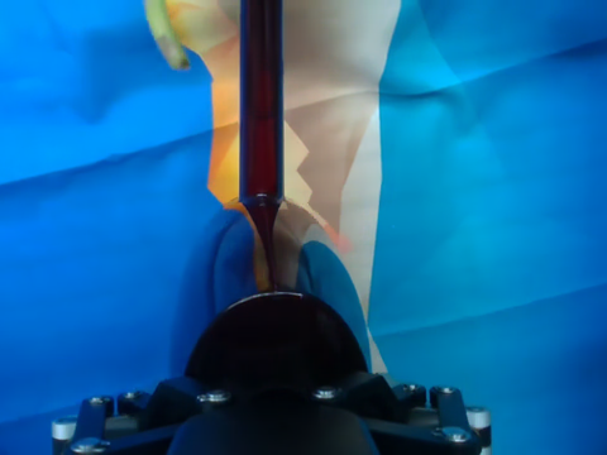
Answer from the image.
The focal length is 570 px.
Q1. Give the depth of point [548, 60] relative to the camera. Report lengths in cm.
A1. Approx. 39.8 centimeters

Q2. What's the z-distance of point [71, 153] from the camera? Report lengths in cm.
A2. Approx. 40.1 centimeters

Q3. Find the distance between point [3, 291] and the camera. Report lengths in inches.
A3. Approx. 17.9 inches

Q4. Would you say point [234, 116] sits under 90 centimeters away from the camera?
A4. Yes

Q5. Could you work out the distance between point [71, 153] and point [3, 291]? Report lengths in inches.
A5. Approx. 5.5 inches

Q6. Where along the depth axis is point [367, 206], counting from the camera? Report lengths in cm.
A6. Approx. 44.6 centimeters

